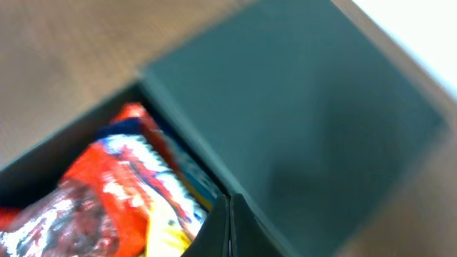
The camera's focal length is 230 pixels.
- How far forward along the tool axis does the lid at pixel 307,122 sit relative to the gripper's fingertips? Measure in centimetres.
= 9
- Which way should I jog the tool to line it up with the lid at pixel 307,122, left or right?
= right
